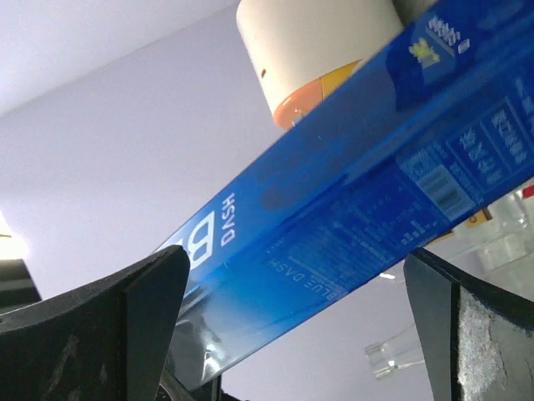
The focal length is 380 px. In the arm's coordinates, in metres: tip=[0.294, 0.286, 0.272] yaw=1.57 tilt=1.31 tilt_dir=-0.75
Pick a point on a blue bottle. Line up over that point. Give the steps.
Blue bottle: at (498, 85)
Spot straight below the gripper: (338, 239)
Error right in the image: about -0.032 m, ignoring height (the point only appears right of the landing spot because of the viewpoint)
Error up in the image: about 0.024 m
Image right, in the arm's axes = (cos(yaw), sin(yaw)) = (cos(1.57), sin(1.57)) = (0.001, 1.000)
Image up, in the arm's axes = (-sin(yaw), cos(yaw)) = (-1.000, 0.001)
Move = error right * image right + error up * image up = -0.032 * (0.001, 1.000) + 0.024 * (-1.000, 0.001) = (-0.024, -0.032) m
Goal = tip + move = (0.294, 0.286) + (-0.024, -0.032) = (0.270, 0.254) m
Length of the move = sqrt((-0.024)^2 + (-0.032)^2) = 0.040 m
Lined up before the move (within 0.02 m)? 0.040 >= 0.02, so no
